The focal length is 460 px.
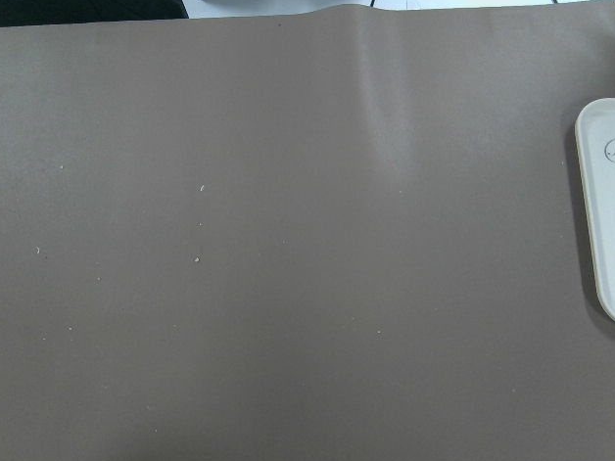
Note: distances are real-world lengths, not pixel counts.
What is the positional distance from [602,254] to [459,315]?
0.459 feet

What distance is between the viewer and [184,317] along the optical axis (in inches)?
15.99

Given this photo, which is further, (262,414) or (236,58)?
(236,58)

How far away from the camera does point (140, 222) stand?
0.434 meters

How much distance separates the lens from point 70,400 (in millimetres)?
390

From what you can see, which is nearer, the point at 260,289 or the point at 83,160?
the point at 260,289

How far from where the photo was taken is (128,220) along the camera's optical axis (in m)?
0.436

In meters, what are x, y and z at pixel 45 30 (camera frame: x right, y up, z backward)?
(-0.293, 0.223, -0.506)

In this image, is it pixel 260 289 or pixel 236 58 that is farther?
pixel 236 58

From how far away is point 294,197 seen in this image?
43.5 cm

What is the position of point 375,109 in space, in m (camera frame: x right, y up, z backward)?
(0.068, 0.122, -0.458)

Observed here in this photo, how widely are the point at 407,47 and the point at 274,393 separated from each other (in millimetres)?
368

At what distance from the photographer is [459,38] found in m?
0.478

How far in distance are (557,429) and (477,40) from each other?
376mm

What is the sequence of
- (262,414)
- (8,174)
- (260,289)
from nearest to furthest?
1. (262,414)
2. (260,289)
3. (8,174)

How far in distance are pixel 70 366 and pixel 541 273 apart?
423 millimetres

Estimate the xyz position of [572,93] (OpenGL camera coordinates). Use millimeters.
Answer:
(263, 136, -453)

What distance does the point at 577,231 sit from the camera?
41.2 cm

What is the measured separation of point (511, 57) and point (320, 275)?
0.985 ft

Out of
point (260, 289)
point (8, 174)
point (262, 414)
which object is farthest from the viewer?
point (8, 174)

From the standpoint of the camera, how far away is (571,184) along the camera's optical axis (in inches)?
16.75

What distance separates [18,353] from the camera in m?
0.403

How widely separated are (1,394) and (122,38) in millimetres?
375
